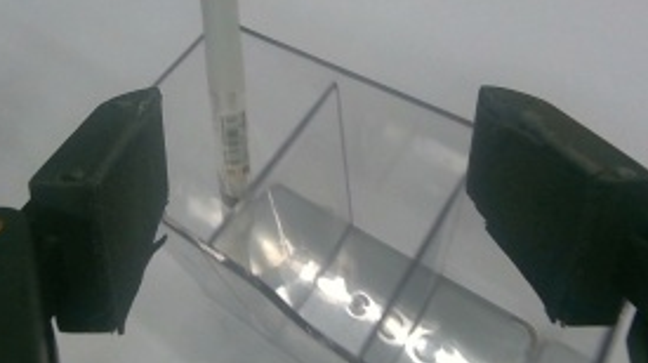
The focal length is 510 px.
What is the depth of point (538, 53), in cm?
26.2
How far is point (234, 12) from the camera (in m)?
0.149
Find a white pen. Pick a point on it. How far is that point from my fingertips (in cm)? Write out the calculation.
Where the fingertips would meet: at (322, 157), depth ≈ 11.2 cm
White pen: at (220, 67), depth ≈ 15.3 cm
Forward = object depth - fingertip depth = 15.3 - 11.2 = 4.1 cm
Right of the fingertips ≈ -2.7 cm
Down from the fingertips ≈ -2.4 cm
Total distance = √(forward² + right² + down²) = √(4.1² + (-2.7)² + (-2.4)²) = 5.5 cm
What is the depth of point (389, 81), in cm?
26.6
